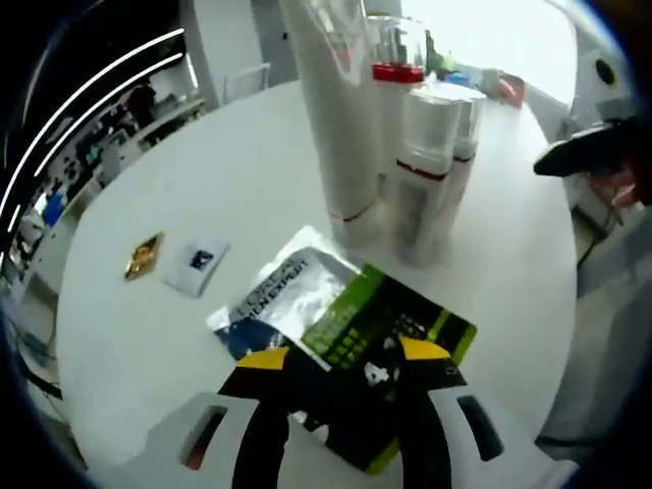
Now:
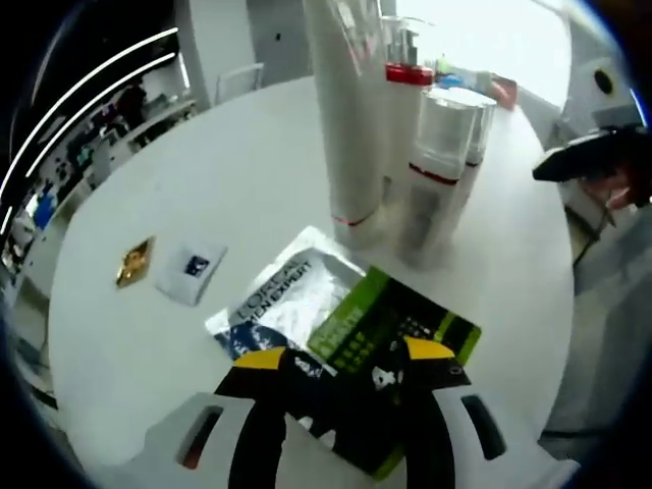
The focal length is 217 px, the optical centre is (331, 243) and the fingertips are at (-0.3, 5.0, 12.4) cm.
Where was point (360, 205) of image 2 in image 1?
[353, 202]
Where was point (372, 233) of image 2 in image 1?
[368, 230]
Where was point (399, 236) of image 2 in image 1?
[395, 232]
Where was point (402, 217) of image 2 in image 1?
[395, 214]
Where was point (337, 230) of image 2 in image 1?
[334, 228]
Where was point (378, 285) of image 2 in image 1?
[373, 283]
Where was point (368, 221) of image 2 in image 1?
[364, 216]
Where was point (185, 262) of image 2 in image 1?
[190, 256]
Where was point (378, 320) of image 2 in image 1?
[372, 317]
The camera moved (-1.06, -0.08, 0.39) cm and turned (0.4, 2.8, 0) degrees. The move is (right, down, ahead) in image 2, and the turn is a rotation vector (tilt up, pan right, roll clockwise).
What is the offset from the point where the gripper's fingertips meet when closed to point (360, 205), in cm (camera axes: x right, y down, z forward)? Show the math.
In image 1: (353, 202)
Lens distortion: small
Corrected for the turn = (353, 202) rotated by (-0.4, -2.8, 0) degrees = (342, 204)
Shift in x = 342 - 360 = -18 px
Pixels from centre = 342 - 331 = 11 px
Depth = (focal length * move right - pixels from centre * move ahead) / shift = (217 * (-1.06) - 11 * 0.39) / (-18) = (-230.02 - 4.29) / (-18) = -234.31 / (-18) = 13.0 cm
Right of the camera = (x - centre x) * depth / focal length = (360 - 331) * 13.0 / 217 = 1.7 cm
Down from the camera = (y - centre y) * depth / focal length = (205 - 243) * 13.0 / 217 = -2.3 cm
From the fingertips = (right, down, depth) - fingertips = (1.7, -2.3, 13.0) - (-0.3, 5.0, 12.4) = (2.0, -7.3, 0.6) cm
Would the fingertips close on that exact spot? no
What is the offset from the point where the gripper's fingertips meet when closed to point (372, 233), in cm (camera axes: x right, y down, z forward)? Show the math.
In image 1: (368, 230)
Lens distortion: small
Corrected for the turn = (368, 230) rotated by (-0.4, -2.8, 0) degrees = (357, 232)
Shift in x = 357 - 372 = -15 px
Pixels from centre = 357 - 331 = 26 px
Depth = (focal length * move right - pixels from centre * move ahead) / shift = (217 * (-1.06) - 26 * 0.39) / (-15) = (-230.02 - 10.14) / (-15) = -240.16 / (-15) = 16.0 cm
Right of the camera = (x - centre x) * depth / focal length = (372 - 331) * 16.0 / 217 = 3.0 cm
Down from the camera = (y - centre y) * depth / focal length = (233 - 243) * 16.0 / 217 = -0.7 cm
From the fingertips = (right, down, depth) - fingertips = (3.0, -0.7, 16.0) - (-0.3, 5.0, 12.4) = (3.3, -5.7, 3.6) cm
Would the fingertips close on that exact spot? no
